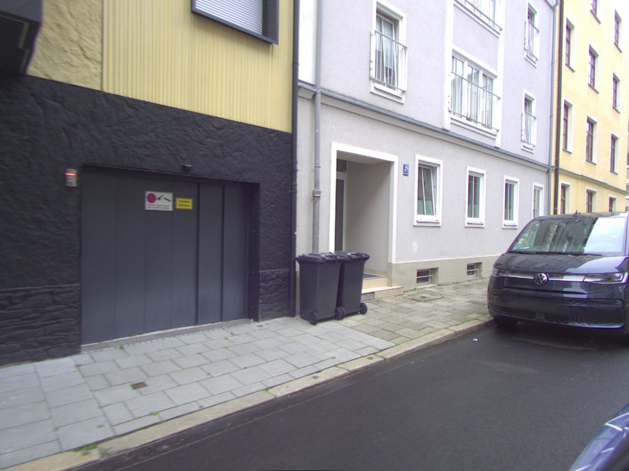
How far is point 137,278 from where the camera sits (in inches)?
206

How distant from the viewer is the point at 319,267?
6.07 meters

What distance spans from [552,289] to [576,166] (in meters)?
14.0

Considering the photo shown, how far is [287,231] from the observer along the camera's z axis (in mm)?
6574

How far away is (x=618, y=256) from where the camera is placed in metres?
5.37

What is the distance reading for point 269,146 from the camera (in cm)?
624

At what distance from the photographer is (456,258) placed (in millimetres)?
10279

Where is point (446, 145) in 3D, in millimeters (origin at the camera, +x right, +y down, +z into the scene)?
(3298, -2171, 9846)

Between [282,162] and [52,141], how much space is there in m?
3.25

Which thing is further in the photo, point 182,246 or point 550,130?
point 550,130

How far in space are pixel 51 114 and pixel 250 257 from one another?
10.7 ft

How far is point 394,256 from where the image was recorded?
8587mm

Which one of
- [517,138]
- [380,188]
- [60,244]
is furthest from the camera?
[517,138]

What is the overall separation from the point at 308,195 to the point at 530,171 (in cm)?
1003

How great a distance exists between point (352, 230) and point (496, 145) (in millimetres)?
5587

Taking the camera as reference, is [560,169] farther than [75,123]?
Yes

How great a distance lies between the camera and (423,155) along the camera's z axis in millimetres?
9193

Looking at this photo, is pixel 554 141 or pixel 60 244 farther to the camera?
pixel 554 141

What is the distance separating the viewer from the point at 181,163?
527 centimetres

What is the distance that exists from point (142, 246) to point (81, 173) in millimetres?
1172

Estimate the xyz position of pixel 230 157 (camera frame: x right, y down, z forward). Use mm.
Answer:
(-1244, -1112, 5763)

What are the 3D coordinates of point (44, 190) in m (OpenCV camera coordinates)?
(-2.98, -0.47, 4.23)

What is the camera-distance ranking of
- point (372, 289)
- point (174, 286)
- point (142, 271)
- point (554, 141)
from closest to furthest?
point (142, 271) → point (174, 286) → point (372, 289) → point (554, 141)
